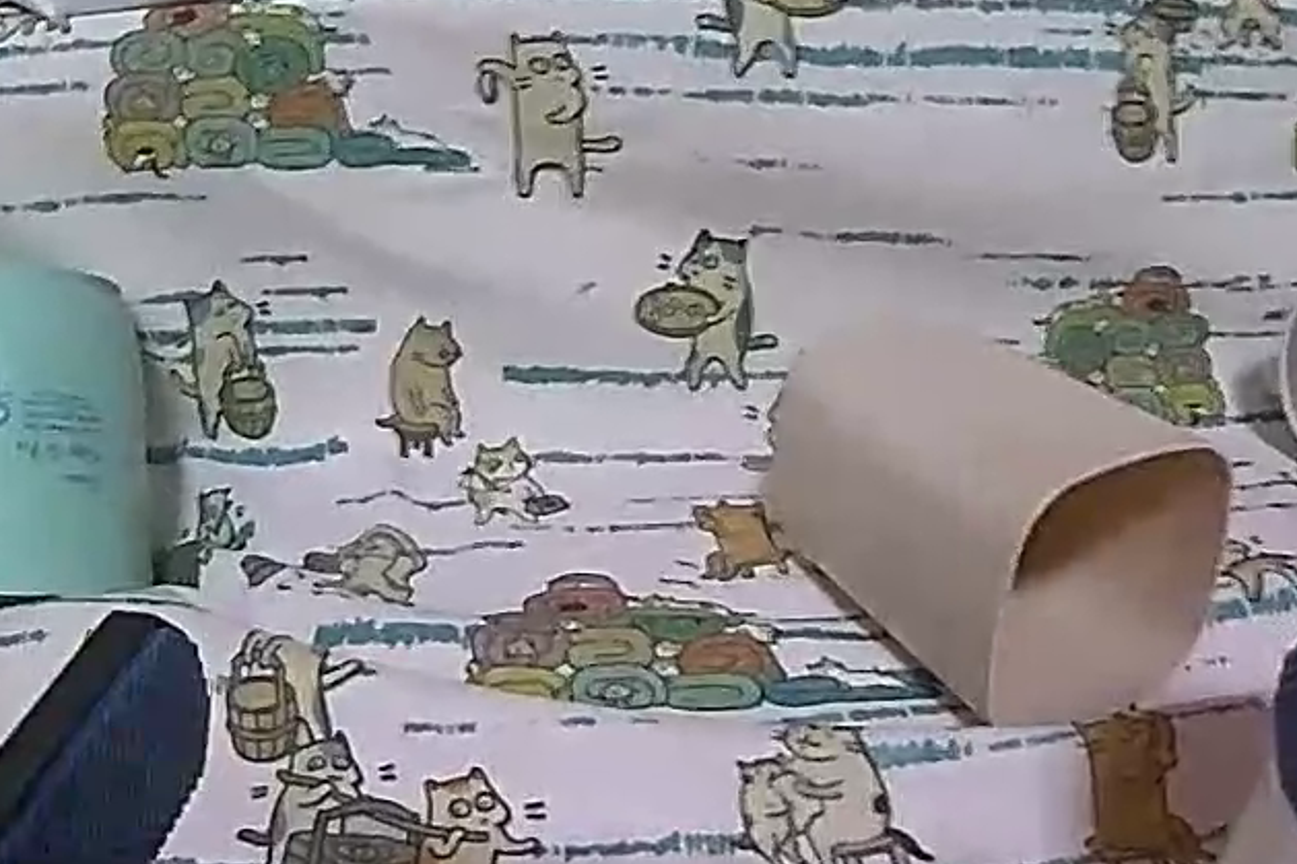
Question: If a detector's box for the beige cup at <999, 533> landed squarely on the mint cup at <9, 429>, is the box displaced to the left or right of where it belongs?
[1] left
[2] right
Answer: [1]

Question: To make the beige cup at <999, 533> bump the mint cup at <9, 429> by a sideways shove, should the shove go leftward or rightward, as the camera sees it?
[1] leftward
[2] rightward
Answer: [1]

